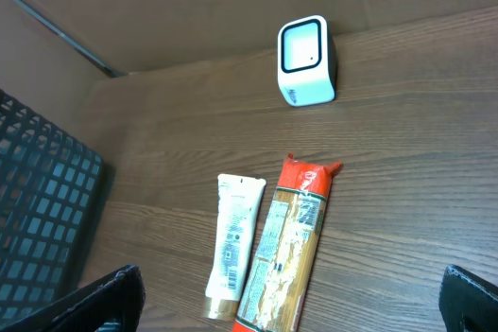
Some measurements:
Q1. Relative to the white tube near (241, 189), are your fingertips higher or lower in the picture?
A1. Lower.

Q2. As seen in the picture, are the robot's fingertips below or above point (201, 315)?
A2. Above.

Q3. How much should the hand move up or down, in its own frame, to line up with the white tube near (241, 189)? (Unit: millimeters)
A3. 152 mm down.

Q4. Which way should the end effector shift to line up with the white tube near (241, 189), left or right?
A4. Left.

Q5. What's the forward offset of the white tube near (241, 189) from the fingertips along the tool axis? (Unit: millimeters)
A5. Approx. 340 mm.

